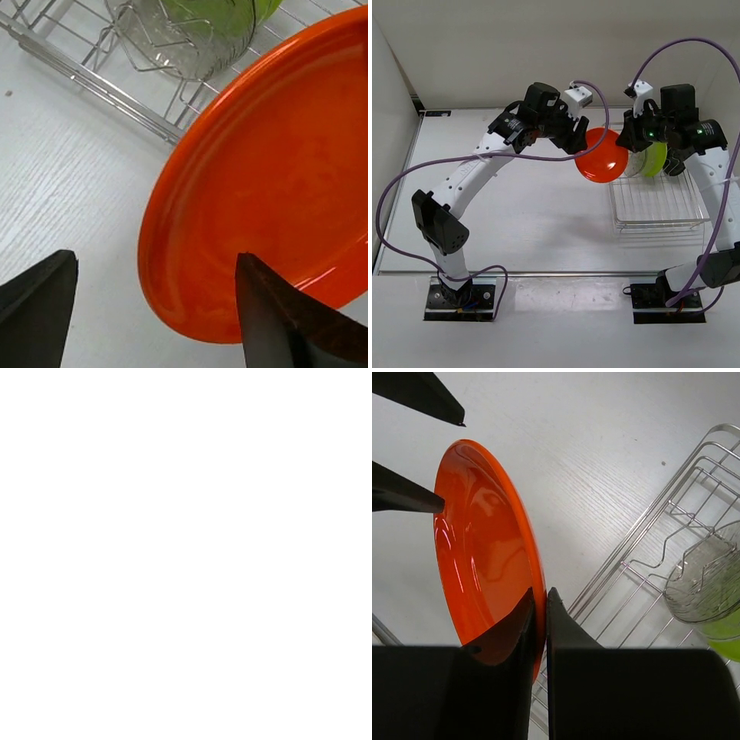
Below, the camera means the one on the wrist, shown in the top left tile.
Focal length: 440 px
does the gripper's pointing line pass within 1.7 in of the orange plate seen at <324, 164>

No

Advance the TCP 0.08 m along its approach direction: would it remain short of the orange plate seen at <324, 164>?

No

